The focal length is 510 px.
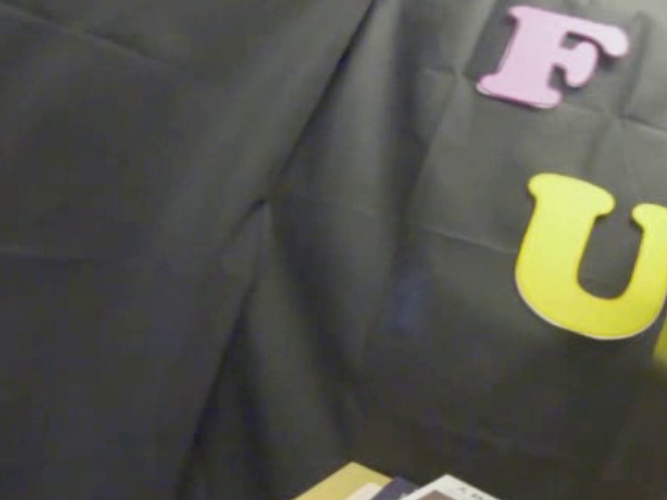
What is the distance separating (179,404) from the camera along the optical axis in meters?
1.071

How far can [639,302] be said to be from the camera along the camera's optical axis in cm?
83.1

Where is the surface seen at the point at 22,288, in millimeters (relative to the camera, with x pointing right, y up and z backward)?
(-567, -39, -775)

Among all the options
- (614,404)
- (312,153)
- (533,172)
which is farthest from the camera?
(312,153)

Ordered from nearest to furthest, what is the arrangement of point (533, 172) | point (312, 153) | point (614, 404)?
1. point (614, 404)
2. point (533, 172)
3. point (312, 153)

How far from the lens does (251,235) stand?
45.99 inches

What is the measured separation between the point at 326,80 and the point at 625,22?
30.32 inches

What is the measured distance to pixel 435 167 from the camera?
1.099 metres

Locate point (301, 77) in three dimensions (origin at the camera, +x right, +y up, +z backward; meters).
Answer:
(-0.096, 0.485, -1.164)

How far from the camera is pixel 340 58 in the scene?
123.4 cm

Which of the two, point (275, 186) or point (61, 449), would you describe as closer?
point (61, 449)

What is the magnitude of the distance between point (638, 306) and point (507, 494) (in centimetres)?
53.4

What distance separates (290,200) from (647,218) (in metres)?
0.803

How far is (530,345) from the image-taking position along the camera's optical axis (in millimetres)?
916

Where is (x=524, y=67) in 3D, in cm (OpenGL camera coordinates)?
(42.0, 52.3, -107.3)

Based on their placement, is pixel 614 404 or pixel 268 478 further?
pixel 268 478

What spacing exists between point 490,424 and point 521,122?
763mm

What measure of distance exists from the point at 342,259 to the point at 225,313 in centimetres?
30.5

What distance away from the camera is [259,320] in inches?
46.16

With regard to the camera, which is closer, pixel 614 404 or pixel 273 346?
pixel 614 404

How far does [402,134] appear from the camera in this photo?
45.21 inches

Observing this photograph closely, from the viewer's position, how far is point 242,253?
1150mm

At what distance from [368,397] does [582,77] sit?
98.6cm
